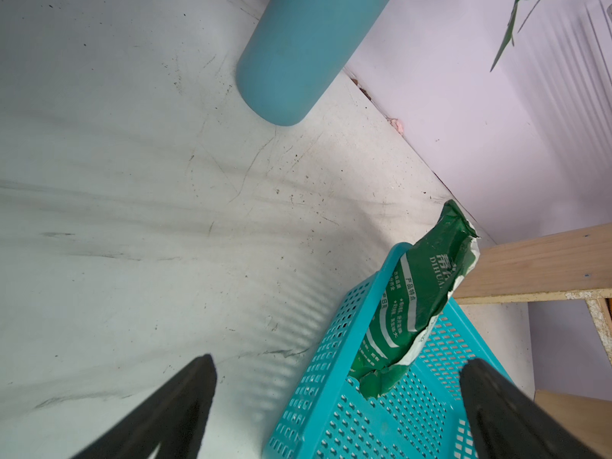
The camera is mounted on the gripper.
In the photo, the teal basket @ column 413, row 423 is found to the right of the gripper.
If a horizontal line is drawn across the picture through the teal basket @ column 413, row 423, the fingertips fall above it.
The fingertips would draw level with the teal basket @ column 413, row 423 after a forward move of 0.15 m.
